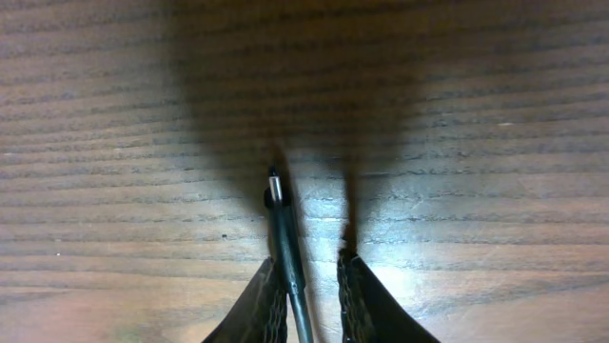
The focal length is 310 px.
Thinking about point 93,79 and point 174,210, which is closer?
point 93,79

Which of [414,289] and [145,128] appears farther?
[414,289]

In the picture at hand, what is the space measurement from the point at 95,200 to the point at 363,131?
77 mm

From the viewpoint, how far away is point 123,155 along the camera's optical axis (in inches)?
3.06

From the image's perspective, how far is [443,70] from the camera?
0.060 meters

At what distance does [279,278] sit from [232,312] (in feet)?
0.092

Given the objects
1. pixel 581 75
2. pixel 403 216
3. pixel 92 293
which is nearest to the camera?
pixel 581 75

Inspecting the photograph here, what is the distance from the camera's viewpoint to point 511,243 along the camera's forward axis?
0.086 m

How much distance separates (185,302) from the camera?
0.380 feet

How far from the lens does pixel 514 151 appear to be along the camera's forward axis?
69 millimetres

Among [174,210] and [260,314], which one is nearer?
[260,314]

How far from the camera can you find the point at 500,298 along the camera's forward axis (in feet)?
0.330

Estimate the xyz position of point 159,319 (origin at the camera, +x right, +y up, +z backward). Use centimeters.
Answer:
(-5.8, -6.1, -12.5)

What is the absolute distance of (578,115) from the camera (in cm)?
6.3

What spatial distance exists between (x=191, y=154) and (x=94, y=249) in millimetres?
57

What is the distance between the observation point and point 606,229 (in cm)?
8.0

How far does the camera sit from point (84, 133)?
7.5 cm

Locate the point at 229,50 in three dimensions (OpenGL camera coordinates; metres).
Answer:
(-0.014, 0.024, -0.061)

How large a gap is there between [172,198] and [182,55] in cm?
4.0

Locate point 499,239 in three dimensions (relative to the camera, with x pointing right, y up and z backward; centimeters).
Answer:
(5.5, -1.9, -8.5)

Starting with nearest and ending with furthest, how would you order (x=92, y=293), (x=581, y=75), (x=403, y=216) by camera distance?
(x=581, y=75) → (x=403, y=216) → (x=92, y=293)

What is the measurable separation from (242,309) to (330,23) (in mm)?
60
